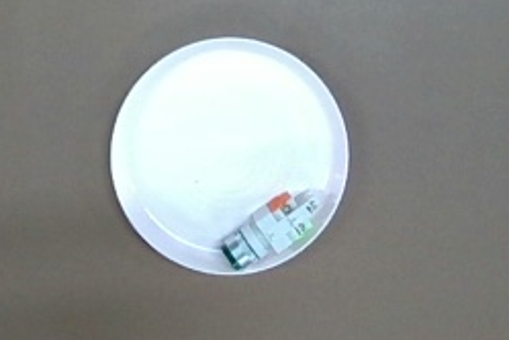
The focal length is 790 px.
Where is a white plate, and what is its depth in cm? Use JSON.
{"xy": [229, 123], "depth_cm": 62.8}
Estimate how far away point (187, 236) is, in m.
0.63
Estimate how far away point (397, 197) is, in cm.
63.2
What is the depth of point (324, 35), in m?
0.62
